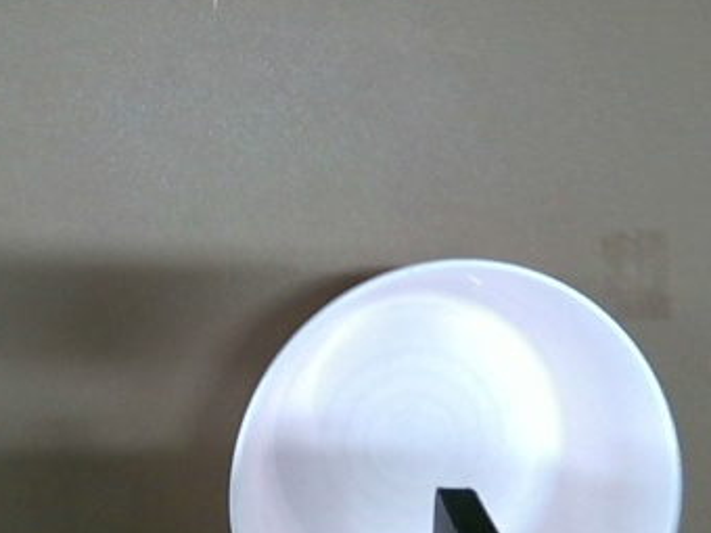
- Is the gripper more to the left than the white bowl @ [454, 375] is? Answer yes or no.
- yes
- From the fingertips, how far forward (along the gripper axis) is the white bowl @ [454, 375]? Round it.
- Something like 0.08 m.
